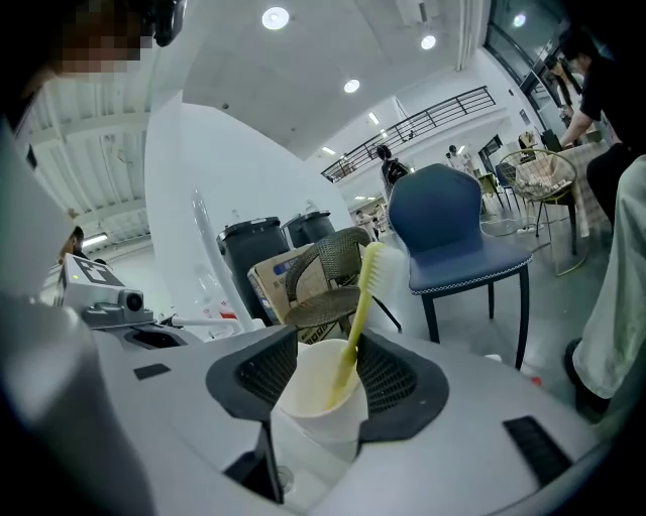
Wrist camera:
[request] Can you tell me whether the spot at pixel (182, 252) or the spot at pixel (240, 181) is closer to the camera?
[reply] The spot at pixel (182, 252) is the nearer one.
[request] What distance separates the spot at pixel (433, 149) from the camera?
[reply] Its depth is about 366 cm.
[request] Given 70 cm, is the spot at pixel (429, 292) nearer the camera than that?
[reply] Yes
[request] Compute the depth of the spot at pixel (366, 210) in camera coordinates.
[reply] Around 554 cm.
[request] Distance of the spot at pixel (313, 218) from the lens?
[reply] The camera is 179 cm from the spot at pixel (313, 218).
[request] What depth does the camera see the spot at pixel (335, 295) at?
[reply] Close to 76 cm.
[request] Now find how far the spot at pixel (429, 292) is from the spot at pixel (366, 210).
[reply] It comes to 561 cm.
